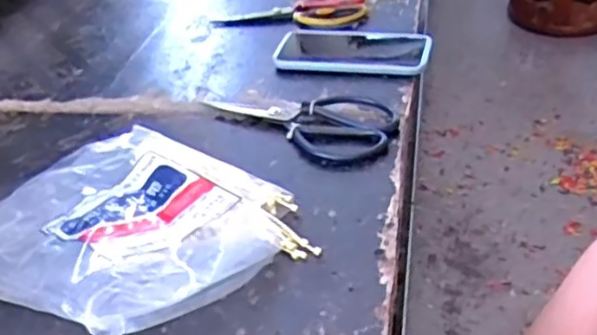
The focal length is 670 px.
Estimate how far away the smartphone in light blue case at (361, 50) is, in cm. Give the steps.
Edge pixels: (275, 50), (429, 56)
Physical size ≈ 17.2 cm
Apparent size = √((429 − 275)² + (56 − 50)²) = 154 px
Depth = focal length × physical size ÷ apparent size = 670 × 17.2 ÷ 154 = 74.8 cm
